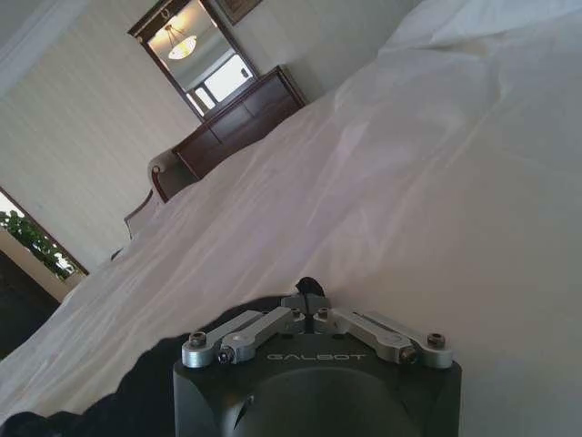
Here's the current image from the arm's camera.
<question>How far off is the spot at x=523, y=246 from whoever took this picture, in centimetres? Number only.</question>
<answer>15</answer>
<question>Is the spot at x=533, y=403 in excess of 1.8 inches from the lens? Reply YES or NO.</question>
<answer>YES.</answer>
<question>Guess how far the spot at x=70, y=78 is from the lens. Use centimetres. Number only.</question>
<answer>337</answer>
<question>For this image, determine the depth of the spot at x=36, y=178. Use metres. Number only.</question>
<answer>3.83</answer>
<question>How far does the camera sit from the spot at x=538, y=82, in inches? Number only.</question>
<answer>11</answer>
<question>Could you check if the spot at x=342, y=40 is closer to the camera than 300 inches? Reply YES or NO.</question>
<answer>YES.</answer>
